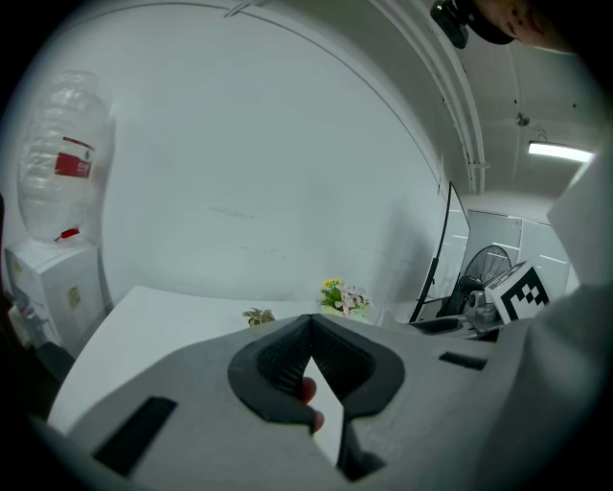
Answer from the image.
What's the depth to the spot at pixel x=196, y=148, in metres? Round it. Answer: 0.37
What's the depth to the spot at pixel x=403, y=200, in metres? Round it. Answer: 1.00
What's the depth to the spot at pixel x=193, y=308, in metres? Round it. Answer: 0.35
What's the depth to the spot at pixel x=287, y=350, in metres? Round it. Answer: 0.07
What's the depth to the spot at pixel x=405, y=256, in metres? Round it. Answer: 1.19
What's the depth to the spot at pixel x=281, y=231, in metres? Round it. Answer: 0.58
